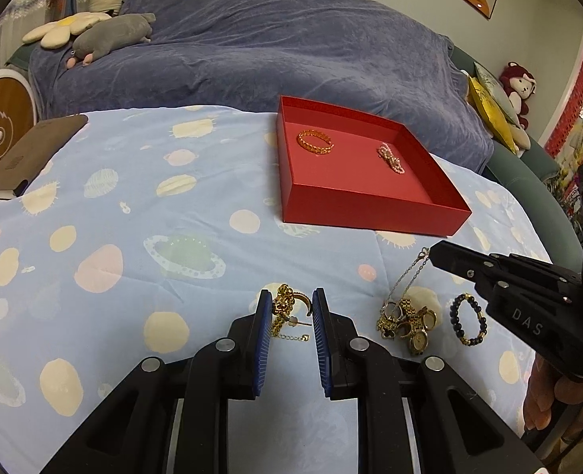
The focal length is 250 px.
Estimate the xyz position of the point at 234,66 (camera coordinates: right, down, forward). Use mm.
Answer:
(-193, -566, 668)

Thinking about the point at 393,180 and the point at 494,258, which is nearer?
the point at 494,258

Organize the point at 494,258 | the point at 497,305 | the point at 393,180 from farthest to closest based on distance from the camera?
the point at 393,180
the point at 494,258
the point at 497,305

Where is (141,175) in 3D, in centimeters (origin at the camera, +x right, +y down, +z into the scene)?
(-17.3, -7.0, 24.1)

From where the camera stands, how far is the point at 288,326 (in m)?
0.178

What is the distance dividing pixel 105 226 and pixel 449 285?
37.2 centimetres

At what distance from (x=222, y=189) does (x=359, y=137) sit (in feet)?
0.952

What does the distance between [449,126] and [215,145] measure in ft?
3.444

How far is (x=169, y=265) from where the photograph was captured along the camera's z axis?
0.606 feet

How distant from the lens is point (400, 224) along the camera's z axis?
264 millimetres

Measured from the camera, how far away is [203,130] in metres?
0.322

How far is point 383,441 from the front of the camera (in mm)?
40

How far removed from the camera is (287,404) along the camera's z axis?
0.139 m

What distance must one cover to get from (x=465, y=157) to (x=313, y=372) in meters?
1.227

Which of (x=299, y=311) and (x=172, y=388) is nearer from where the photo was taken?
(x=172, y=388)

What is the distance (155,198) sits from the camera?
0.739ft

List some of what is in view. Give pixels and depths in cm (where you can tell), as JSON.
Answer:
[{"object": "black beaded bracelet", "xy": [468, 320]}, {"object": "thin silver chain", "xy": [400, 278]}, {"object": "red box", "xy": [372, 216], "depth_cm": 25.0}, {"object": "brown notebook", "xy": [33, 156]}, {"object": "gold bracelet", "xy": [314, 142]}]

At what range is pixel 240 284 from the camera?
19.1cm
